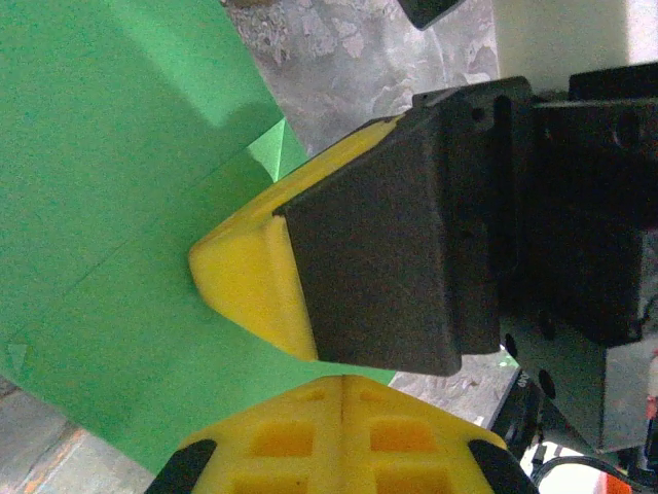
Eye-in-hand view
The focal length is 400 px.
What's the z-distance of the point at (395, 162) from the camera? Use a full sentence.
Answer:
Relative to the camera, the point at (395, 162) sits at a depth of 7.8cm.
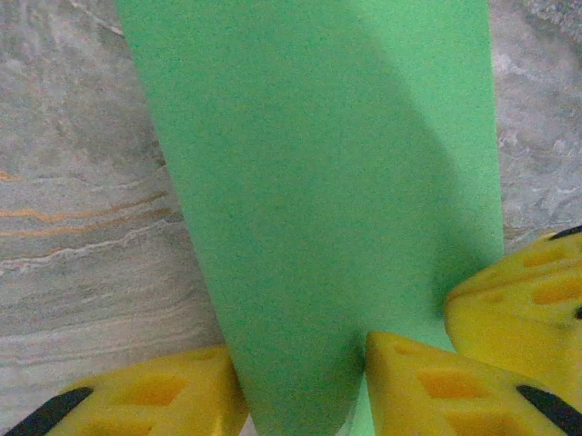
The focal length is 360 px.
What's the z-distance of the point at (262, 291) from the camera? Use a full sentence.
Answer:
Relative to the camera, the point at (262, 291) sits at a depth of 7.6cm.
